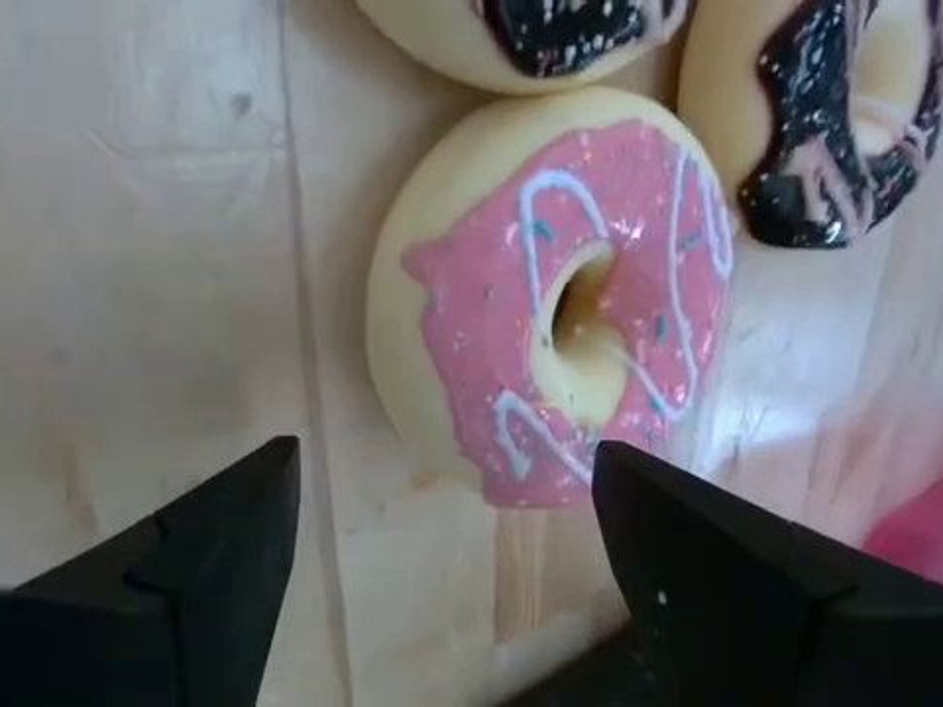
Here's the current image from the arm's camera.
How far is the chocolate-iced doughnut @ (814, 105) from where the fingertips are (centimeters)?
The gap is 10.4 centimeters.
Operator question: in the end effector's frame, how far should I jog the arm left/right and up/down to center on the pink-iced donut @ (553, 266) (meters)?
The in-plane displacement from the gripper axis to the pink-iced donut @ (553, 266) amounts to 0.016 meters to the right and 0.033 meters up.
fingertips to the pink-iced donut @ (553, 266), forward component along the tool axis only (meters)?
About 0.008 meters along the axis.
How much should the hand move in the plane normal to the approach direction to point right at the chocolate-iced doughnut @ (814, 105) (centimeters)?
Shift 7.5 centimeters to the right and 5.8 centimeters up.
